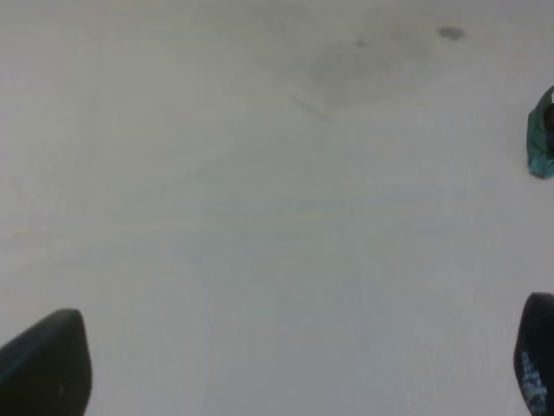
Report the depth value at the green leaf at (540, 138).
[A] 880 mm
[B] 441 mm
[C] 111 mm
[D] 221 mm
B
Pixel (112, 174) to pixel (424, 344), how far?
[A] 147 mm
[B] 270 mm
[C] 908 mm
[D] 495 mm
B
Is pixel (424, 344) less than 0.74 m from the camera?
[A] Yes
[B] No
A
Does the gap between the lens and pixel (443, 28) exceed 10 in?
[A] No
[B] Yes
B
